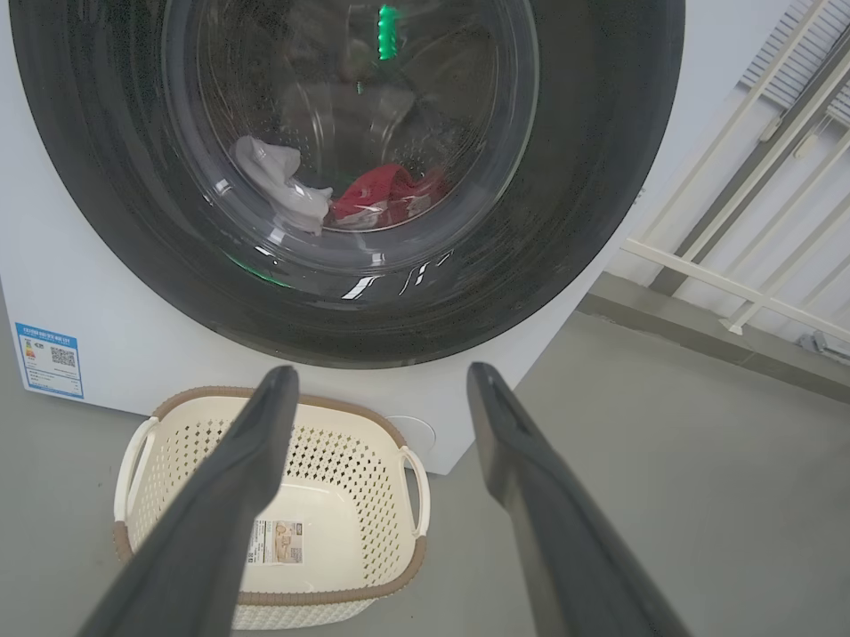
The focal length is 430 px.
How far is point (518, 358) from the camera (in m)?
0.516
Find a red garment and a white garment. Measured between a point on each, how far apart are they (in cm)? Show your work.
Red garment: pixel (386, 197), depth: about 50.0 cm
White garment: pixel (268, 162), depth: about 45.8 cm
Offset across the image: about 12.9 cm
Depth offset = 50.0 - 45.8 = 4.2 cm
Distance = sqrt(offset across the image^2 + depth offset^2) = sqrt(12.9^2 + 4.2^2) = 13.6 cm
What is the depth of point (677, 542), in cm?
76.3
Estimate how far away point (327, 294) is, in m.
0.419
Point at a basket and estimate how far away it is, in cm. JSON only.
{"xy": [343, 493], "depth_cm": 59.7}
